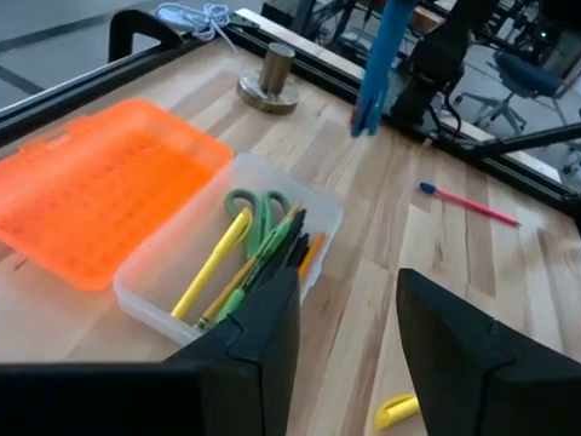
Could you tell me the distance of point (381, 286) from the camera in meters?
0.418

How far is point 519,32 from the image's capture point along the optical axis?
1.650 m

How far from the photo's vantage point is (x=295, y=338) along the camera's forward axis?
0.310ft

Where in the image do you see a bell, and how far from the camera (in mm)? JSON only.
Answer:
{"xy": [271, 82], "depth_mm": 588}

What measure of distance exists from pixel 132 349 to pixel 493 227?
20.35 inches

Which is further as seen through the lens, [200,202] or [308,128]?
[308,128]

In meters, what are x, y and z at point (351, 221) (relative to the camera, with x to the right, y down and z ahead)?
(0.076, 0.004, 0.480)

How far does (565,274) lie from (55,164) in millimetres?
664

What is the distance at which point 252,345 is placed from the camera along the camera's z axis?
65 mm

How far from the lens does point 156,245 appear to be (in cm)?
33.0

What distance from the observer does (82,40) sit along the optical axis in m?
2.255

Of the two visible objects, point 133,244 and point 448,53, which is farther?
point 448,53

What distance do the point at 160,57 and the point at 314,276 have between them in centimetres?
40.5

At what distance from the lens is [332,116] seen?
65.0cm

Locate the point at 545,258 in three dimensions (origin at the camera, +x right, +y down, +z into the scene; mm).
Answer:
(385, 61, 561)

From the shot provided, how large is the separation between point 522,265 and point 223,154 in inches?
17.07

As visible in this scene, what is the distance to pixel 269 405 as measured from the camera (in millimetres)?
67

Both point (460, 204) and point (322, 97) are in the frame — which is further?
point (322, 97)
